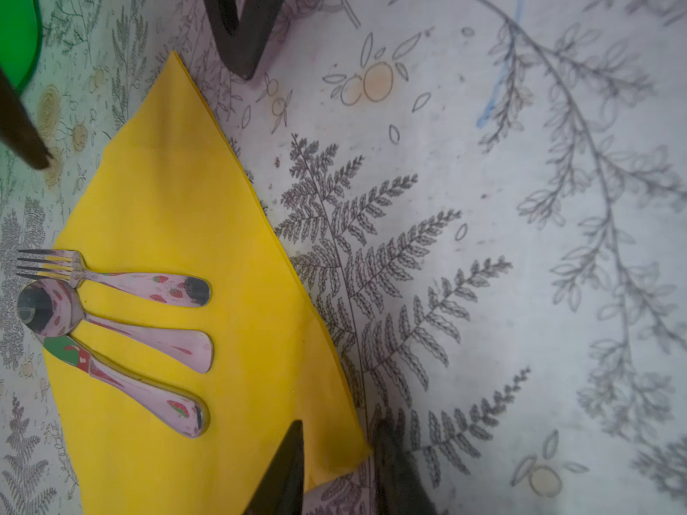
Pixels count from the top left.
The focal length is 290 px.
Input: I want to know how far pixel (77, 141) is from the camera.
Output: 19.5 cm
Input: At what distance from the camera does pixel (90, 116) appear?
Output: 18.9 cm
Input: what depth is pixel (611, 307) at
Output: 7.2 cm
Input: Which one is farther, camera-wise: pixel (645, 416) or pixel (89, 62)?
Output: pixel (89, 62)
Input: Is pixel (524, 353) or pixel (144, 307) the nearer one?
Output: pixel (524, 353)
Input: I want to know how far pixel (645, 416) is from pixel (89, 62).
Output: 31.0 cm
